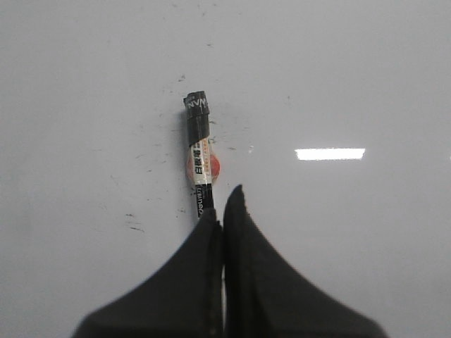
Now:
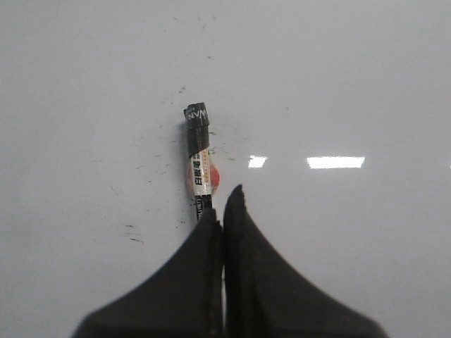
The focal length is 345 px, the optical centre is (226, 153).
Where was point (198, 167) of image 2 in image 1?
[198, 157]
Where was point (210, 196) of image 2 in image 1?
[210, 185]
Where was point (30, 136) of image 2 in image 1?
[29, 125]
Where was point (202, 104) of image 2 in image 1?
[202, 92]
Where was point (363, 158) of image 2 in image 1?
[363, 150]
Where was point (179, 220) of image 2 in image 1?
[179, 210]
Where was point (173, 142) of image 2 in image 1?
[172, 131]
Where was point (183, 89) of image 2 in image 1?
[183, 77]
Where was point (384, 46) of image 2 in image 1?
[387, 34]
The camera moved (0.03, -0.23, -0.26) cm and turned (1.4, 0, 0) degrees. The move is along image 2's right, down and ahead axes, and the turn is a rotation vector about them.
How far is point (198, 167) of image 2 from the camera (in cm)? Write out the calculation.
In image 1: (198, 157)
Lens distortion: small
Corrected for the turn = (198, 157) rotated by (-1.4, 0, 0) degrees = (198, 165)
Disparity in y = 165 − 167 = -2 px, too small to triangulate
Depth by eye ≈ 30.3 cm
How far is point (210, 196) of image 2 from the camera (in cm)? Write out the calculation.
In image 1: (210, 185)
Lens distortion: small
Corrected for the turn = (210, 185) rotated by (-1.4, 0, 0) degrees = (210, 194)
Disparity in y = 194 − 196 = -2 px, too small to triangulate
Depth by eye ≈ 30.4 cm
